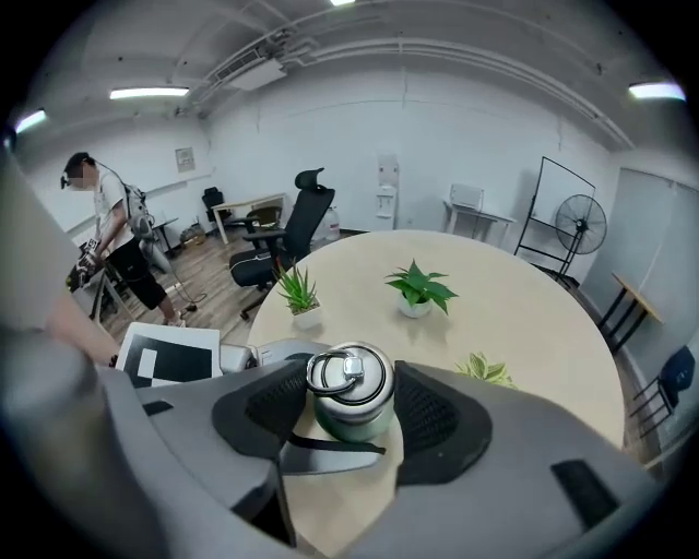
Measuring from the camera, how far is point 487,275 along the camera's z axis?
0.432m

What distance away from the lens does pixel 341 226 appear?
270.7cm

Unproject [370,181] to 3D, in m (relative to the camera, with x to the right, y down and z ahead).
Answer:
(0.276, -1.437, 2.168)

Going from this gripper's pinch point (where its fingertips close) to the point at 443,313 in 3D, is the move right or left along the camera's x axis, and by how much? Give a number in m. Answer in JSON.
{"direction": "right", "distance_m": 0.198}

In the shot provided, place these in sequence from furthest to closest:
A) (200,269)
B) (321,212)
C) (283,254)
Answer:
1. (200,269)
2. (283,254)
3. (321,212)

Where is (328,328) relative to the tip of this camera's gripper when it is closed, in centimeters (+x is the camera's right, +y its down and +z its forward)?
(-3.6, 3.3, 18.6)

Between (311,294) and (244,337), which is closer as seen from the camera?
(311,294)

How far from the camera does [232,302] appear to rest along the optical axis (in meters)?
1.422

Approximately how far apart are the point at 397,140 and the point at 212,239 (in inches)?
154.07

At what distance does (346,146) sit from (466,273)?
2.474 m

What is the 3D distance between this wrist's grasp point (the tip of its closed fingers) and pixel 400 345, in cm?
18.5

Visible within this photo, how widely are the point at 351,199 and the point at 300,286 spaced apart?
97.92 inches

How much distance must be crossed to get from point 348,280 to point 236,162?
396.1cm

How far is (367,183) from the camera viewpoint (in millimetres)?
2197

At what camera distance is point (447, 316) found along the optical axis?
307mm

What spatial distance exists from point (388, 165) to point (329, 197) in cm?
146.4

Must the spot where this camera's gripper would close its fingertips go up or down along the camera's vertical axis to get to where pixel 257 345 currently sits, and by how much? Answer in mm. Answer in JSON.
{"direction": "down", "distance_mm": 62}

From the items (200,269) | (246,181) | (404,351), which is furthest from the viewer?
(246,181)

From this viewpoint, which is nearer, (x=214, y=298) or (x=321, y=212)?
(x=321, y=212)

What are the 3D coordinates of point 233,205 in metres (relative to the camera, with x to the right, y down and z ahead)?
(-1.695, -1.078, 1.944)

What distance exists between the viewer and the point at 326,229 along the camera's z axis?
259.1 centimetres

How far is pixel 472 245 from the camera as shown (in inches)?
24.43

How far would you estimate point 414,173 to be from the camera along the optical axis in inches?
75.93

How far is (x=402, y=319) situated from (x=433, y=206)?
2.369 meters

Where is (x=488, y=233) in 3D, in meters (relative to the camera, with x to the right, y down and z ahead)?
(2.007, -0.703, 1.960)

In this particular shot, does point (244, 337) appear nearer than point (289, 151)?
Yes

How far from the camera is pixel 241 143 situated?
7.461ft
